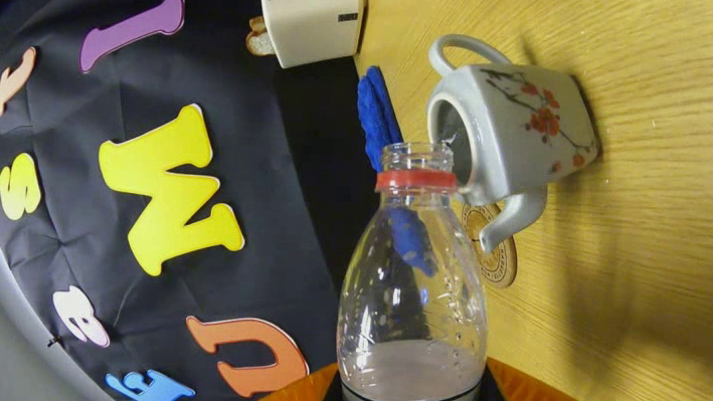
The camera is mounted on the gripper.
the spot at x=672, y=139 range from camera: 6.3 cm
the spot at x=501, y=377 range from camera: 9.7 cm
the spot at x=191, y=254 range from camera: 62.0 cm
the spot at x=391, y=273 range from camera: 9.8 cm
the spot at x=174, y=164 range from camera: 58.7 cm
